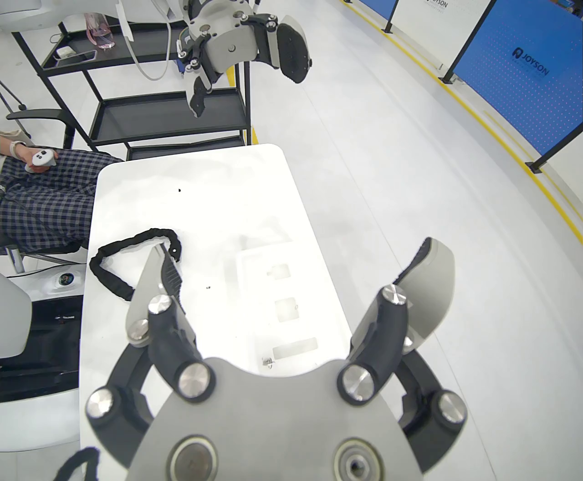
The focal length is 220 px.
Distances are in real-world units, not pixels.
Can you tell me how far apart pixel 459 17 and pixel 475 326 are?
122.46 inches

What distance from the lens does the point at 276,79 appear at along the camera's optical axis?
2.019 m

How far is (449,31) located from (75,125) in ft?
11.761

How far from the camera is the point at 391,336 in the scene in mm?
69

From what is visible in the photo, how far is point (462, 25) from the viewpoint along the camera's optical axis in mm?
2070

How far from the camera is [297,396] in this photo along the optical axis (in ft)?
0.183

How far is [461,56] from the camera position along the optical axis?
7.245 ft

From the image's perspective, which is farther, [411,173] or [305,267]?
[411,173]

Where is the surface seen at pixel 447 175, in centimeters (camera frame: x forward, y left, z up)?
(166.2, -128.3, 44.3)

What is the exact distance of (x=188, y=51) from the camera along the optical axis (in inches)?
9.50

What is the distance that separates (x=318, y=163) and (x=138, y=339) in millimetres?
1613

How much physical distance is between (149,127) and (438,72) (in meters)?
3.285

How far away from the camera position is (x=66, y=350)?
677 mm

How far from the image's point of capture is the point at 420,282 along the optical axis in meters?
0.078

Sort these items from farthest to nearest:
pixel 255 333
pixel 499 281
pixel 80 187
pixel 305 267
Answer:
pixel 499 281 > pixel 80 187 > pixel 305 267 > pixel 255 333

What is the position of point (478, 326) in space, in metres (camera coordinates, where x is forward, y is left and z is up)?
(1.129, -1.072, -0.531)

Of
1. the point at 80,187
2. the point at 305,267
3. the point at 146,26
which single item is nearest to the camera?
the point at 305,267

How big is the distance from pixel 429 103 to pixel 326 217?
1.892m

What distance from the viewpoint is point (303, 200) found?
55.84 inches

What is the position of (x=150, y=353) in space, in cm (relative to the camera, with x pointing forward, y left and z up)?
(7.1, 4.6, -4.2)

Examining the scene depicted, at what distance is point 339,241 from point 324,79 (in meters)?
1.774

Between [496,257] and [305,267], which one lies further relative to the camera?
[496,257]

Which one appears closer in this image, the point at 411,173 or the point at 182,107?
the point at 182,107
